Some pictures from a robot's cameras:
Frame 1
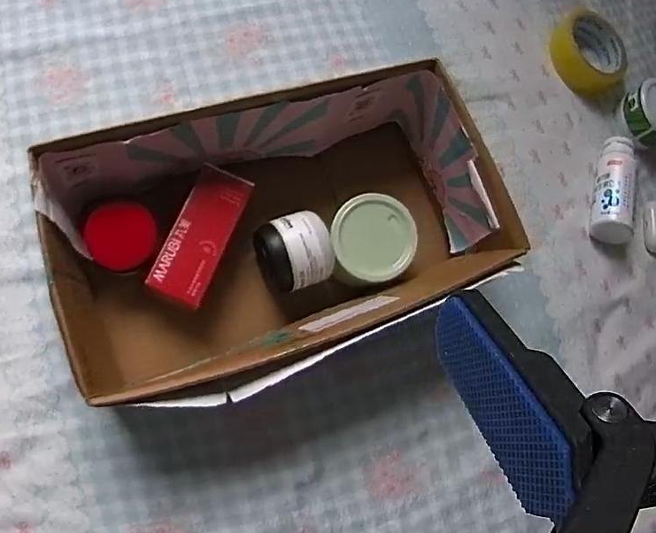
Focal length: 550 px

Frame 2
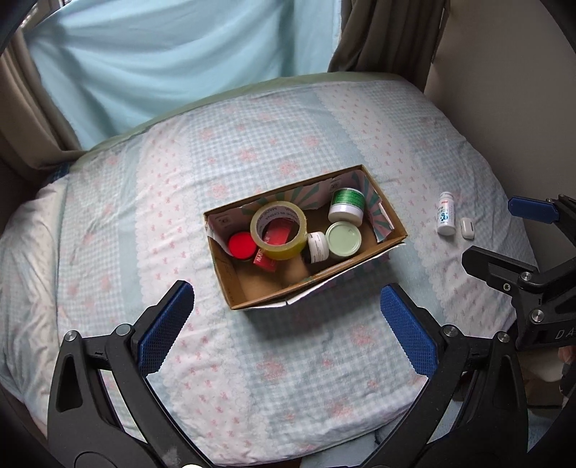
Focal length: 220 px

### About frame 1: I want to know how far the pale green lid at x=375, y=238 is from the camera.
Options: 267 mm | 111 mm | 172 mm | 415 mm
415 mm

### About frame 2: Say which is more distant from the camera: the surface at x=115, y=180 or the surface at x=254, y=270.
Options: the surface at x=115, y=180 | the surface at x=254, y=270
the surface at x=115, y=180

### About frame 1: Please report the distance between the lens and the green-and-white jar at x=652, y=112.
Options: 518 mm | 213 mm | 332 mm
518 mm

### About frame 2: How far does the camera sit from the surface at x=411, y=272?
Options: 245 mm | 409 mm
409 mm

